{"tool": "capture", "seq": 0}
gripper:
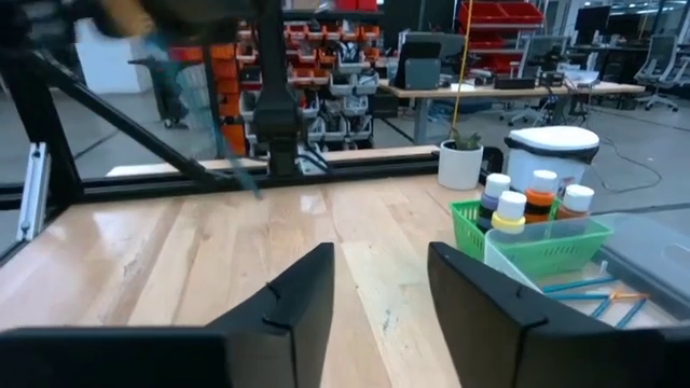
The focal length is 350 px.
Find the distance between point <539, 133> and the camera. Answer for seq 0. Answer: Approximately 1.88 metres.
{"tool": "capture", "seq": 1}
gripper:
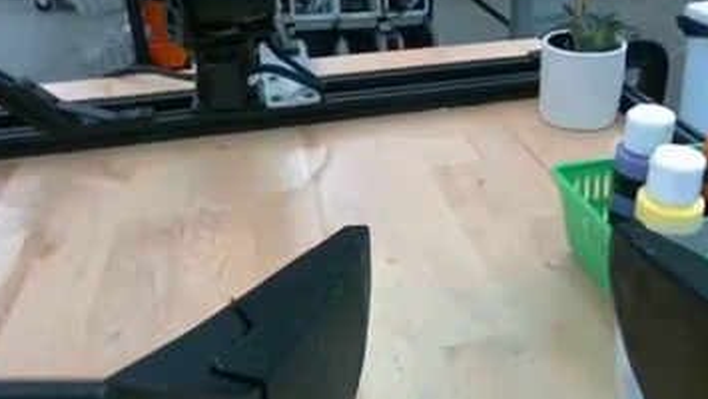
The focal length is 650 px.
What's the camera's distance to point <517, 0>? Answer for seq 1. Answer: About 2.46 metres from the camera.
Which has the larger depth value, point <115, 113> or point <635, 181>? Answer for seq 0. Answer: I think point <635, 181>.
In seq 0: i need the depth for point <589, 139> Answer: Point <589, 139> sits about 1.77 metres away.
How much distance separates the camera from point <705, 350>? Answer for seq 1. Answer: Around 0.07 metres.
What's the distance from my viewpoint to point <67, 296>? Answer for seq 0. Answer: The depth is 0.37 metres.
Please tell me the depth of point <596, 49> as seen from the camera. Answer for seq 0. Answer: 4.85 metres from the camera.
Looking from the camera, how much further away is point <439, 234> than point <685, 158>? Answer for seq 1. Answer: Approximately 0.14 metres.
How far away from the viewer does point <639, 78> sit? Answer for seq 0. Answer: Its depth is about 5.10 metres.
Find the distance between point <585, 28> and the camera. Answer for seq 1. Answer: The depth is 0.55 metres.
